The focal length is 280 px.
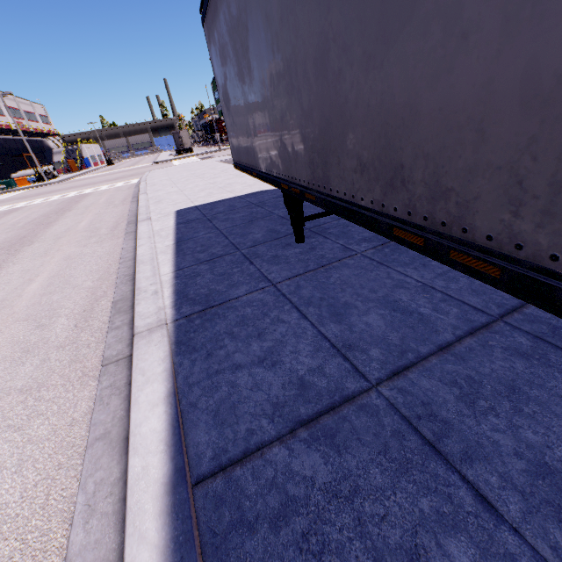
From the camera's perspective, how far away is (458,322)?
2.30 meters

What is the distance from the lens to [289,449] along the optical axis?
1628mm

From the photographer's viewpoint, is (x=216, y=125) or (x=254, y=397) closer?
(x=254, y=397)

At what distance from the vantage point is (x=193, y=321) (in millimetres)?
2930

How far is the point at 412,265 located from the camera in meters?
3.21

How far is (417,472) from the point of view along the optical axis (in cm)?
142

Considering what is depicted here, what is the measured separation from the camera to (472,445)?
1.49 m

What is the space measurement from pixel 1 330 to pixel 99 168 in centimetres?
6552

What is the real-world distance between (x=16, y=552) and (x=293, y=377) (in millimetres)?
1896

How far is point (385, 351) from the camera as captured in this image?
216 centimetres

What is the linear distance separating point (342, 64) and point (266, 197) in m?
5.92

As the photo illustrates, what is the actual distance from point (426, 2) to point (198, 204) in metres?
7.78

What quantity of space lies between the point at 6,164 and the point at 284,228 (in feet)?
208

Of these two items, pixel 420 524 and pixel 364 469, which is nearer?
pixel 420 524

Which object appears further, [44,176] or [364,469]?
[44,176]

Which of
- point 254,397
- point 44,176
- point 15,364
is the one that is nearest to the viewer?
point 254,397

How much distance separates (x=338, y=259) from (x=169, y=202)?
7.46 metres

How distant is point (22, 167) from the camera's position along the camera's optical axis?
1987 inches

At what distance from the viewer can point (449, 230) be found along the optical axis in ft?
4.50

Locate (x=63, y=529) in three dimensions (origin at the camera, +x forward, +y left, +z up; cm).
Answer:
(169, 131, -150)

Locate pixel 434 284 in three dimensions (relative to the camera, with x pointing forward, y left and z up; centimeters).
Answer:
(282, -154, -4)

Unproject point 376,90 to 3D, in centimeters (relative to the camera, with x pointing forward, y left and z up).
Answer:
(157, -53, 106)

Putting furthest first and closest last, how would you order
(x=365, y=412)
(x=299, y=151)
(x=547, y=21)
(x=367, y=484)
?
(x=299, y=151) → (x=365, y=412) → (x=367, y=484) → (x=547, y=21)
